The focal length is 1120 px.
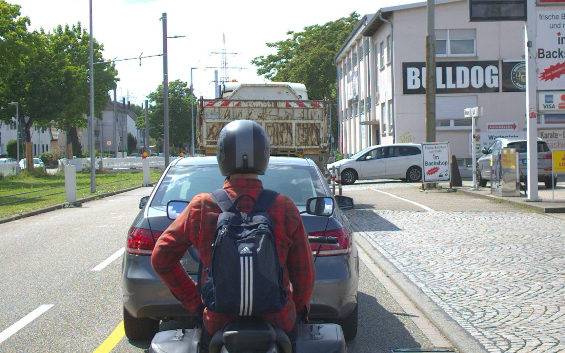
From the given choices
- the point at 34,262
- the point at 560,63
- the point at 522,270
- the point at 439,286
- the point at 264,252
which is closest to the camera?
the point at 264,252

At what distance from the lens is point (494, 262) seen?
1433cm

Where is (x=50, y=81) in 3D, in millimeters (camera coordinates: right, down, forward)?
(-15167, -6206, 73646)

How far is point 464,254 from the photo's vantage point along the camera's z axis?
15.4 metres

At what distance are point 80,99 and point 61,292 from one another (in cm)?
6502

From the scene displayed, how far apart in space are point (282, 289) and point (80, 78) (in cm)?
7200

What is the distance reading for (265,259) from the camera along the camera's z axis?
4.60 metres

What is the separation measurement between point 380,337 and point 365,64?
6376 cm

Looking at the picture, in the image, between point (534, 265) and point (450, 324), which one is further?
point (534, 265)

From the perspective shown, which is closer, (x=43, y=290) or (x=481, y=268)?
(x=43, y=290)

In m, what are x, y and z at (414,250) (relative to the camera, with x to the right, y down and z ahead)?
(1.94, 1.08, 16.50)

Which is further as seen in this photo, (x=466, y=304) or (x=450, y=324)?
(x=466, y=304)

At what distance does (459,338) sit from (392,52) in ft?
156

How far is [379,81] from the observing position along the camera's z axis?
63023mm

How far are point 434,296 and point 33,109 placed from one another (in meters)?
65.6

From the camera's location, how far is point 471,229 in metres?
19.7

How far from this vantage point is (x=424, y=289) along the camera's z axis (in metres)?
12.2

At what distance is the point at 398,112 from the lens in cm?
5263

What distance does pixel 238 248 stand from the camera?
15.2 feet

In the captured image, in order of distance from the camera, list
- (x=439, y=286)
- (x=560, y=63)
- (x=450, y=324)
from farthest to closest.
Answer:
(x=560, y=63) > (x=439, y=286) > (x=450, y=324)

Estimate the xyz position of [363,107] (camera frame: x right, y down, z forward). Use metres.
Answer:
(5.20, -4.44, 72.24)

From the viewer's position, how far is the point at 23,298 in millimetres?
11732

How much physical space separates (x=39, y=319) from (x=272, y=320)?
236 inches
